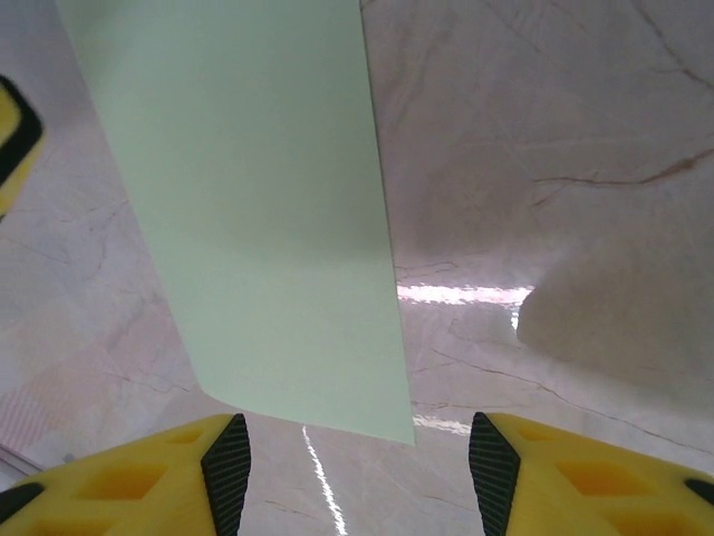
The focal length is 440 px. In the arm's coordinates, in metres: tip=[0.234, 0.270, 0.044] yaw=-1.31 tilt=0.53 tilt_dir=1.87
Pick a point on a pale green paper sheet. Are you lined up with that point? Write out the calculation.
Pale green paper sheet: pixel (234, 105)
Going straight down, the gripper lands at: (422, 346)
Offset right in the picture ≈ -0.057 m
Offset up in the picture ≈ 0.060 m
Picture right, in the arm's axes = (cos(yaw), sin(yaw)) = (cos(-1.31), sin(-1.31)) = (0.258, -0.966)
Picture up, in the arm's axes = (-sin(yaw), cos(yaw)) = (0.966, 0.258)
Move = offset right · picture right + offset up · picture up = -0.057 · (0.258, -0.966) + 0.060 · (0.966, 0.258) = (0.043, 0.071) m
New position = tip + move = (0.234, 0.270) + (0.043, 0.071) = (0.277, 0.341) m
Distance to move = √(0.043² + 0.071²) = 0.083 m
Lined up (within 0.02 m)? 0.083 ≥ 0.02, so no
